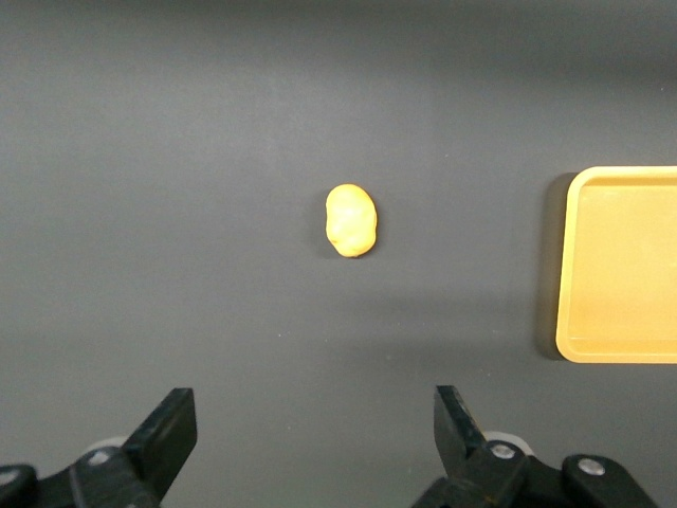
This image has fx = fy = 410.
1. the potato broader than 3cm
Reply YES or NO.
YES.
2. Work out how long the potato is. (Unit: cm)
Roughly 9.2cm.
